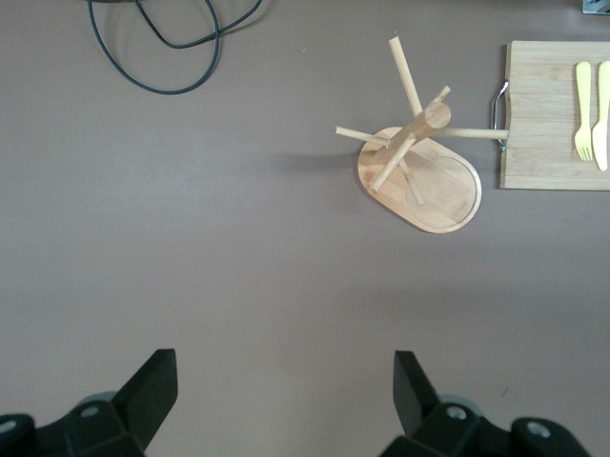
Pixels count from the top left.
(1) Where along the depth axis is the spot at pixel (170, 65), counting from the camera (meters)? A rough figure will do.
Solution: Approx. 0.62 m.
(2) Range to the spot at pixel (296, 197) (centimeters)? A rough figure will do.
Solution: Approx. 63 cm.
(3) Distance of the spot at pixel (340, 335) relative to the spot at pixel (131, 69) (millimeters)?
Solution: Approx. 581 mm.
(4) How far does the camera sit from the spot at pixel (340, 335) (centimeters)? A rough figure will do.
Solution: Approx. 65 cm.
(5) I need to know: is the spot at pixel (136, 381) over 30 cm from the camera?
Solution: Nope.
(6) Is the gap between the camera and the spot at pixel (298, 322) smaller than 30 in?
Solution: Yep.
